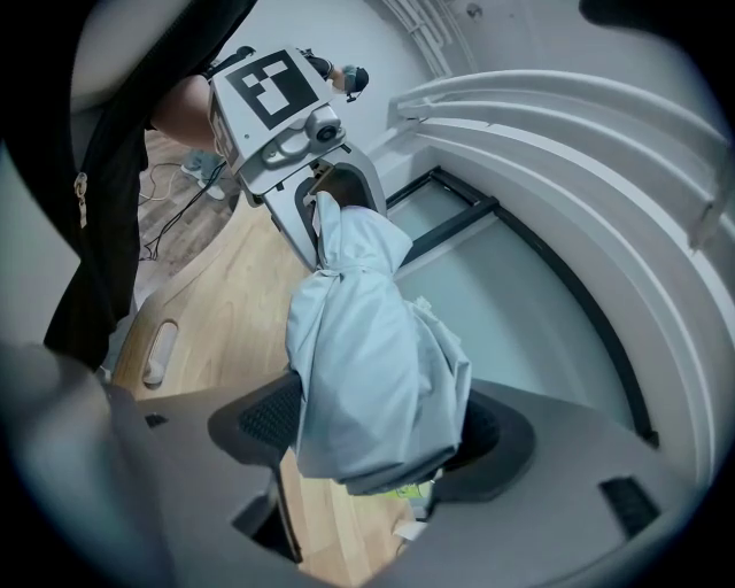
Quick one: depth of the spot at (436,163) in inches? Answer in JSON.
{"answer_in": 60.8}
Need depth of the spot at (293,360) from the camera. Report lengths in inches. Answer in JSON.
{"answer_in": 3.4}
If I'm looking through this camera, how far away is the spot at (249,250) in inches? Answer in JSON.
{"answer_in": 16.7}
